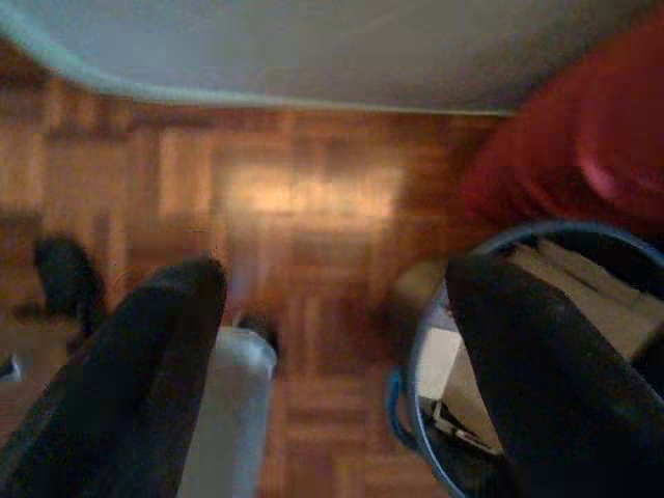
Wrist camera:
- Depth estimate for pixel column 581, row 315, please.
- 6.9 centimetres
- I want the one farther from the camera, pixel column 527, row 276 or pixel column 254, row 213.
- Pixel column 254, row 213
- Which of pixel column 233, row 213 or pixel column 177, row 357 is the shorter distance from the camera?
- Pixel column 177, row 357
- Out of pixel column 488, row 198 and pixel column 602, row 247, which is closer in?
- Pixel column 602, row 247
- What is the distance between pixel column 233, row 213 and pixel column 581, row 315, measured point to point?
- 61.9 centimetres
